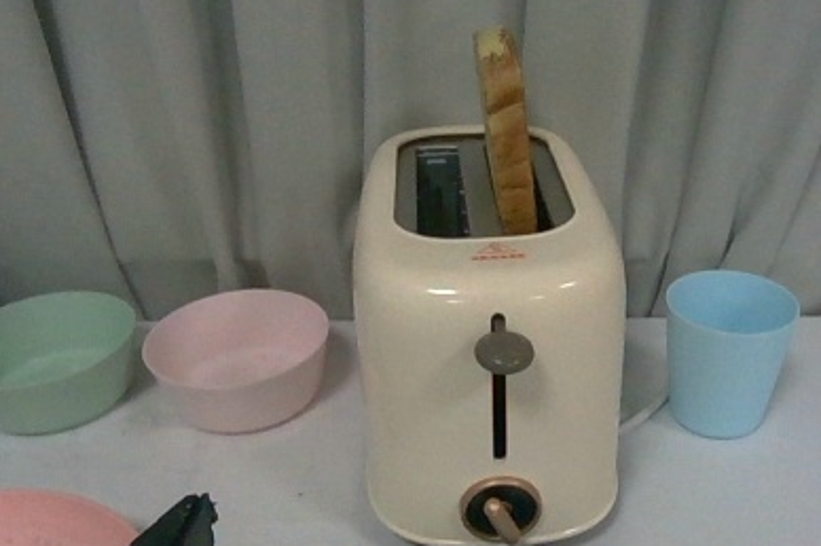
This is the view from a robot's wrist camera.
[request] In a horizontally flipped, selfie-style version of this photo, is the small pink bowl @ (235, 354) on the left or right? Format: JSON
[reply] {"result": "right"}
[request] Suppose the planner flips the frame vertically. Which side, right or left, holds the blue cup? Format: JSON
[reply] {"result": "right"}
[request] Would tapping the blue cup from the left move it closer to the middle of the image? Format: JSON
[reply] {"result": "no"}
